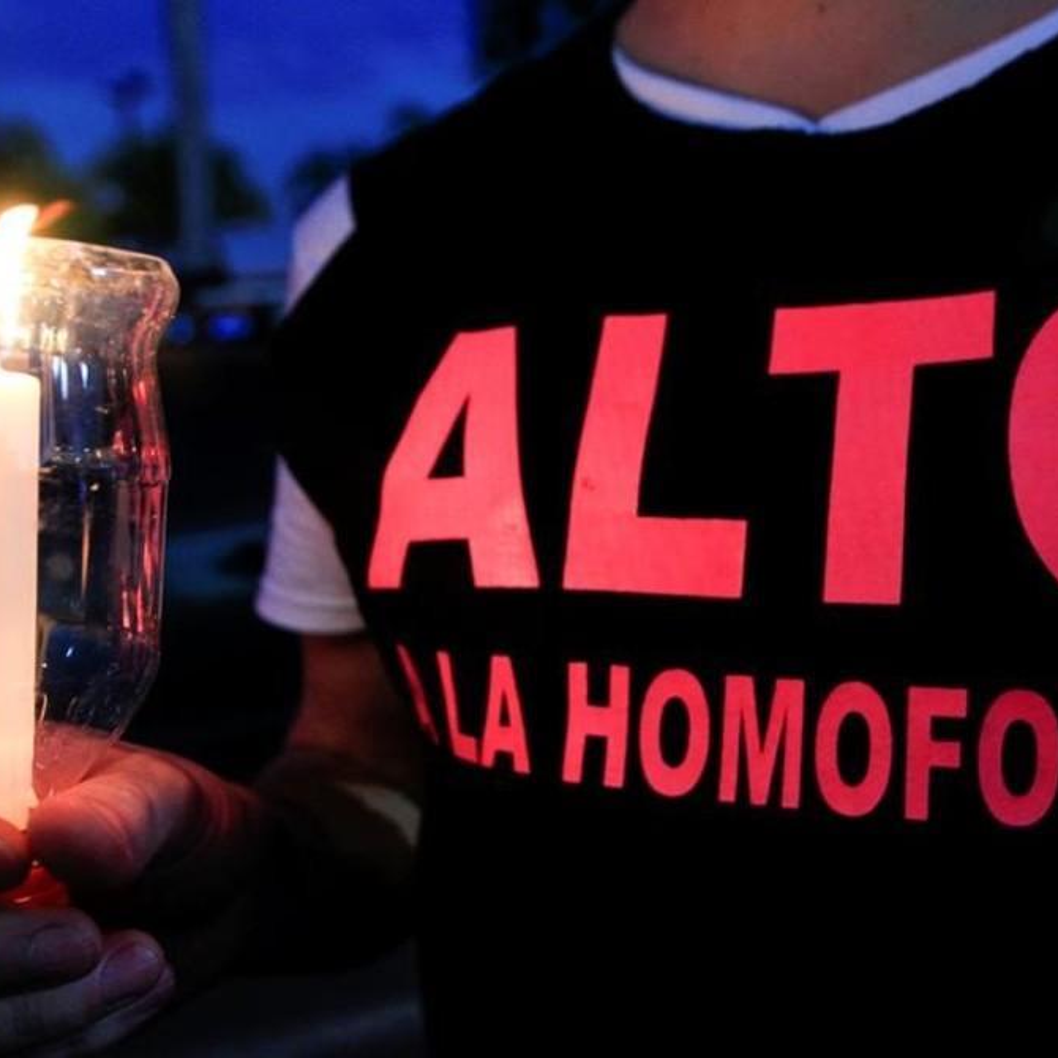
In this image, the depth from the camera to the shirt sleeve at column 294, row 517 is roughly 30.4 in.
